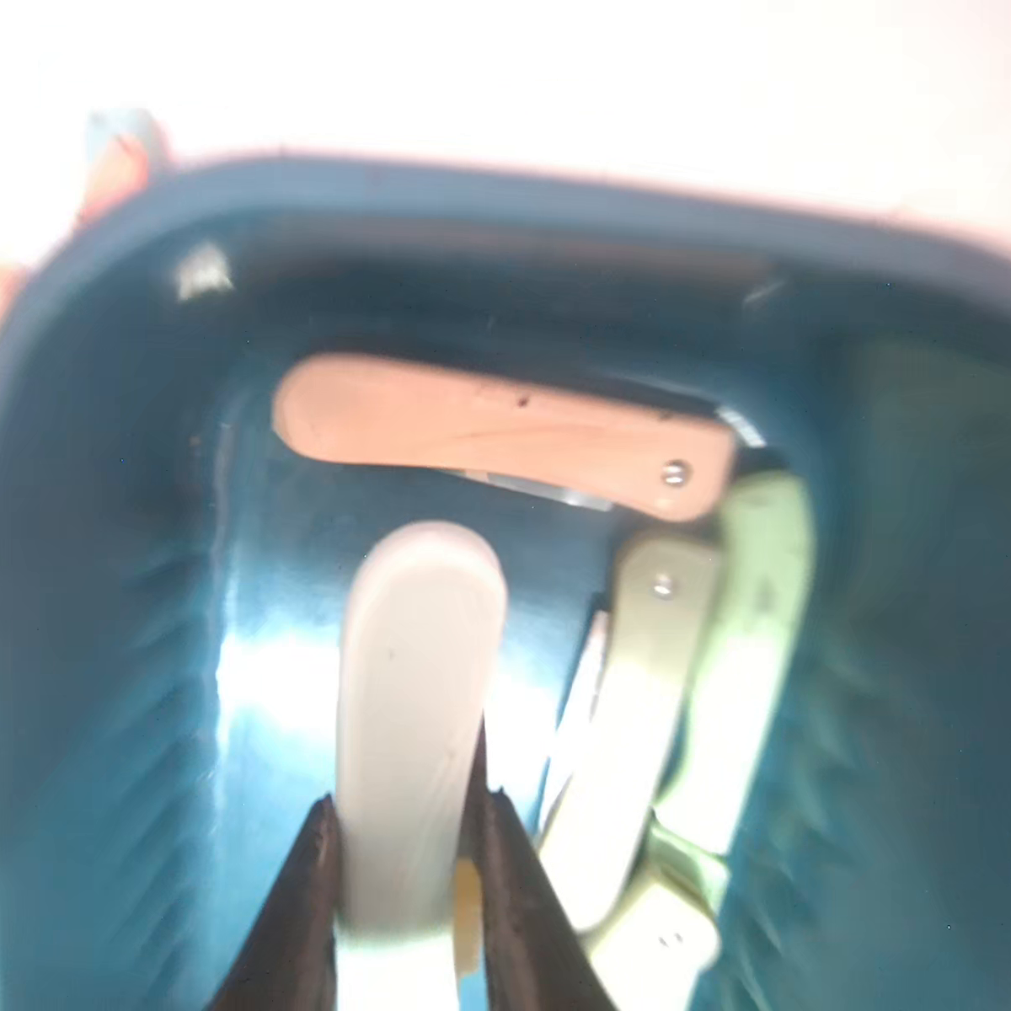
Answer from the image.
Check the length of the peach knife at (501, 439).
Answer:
10.2 cm
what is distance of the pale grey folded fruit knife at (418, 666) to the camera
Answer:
8.0 cm
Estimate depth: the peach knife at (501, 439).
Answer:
12.7 cm
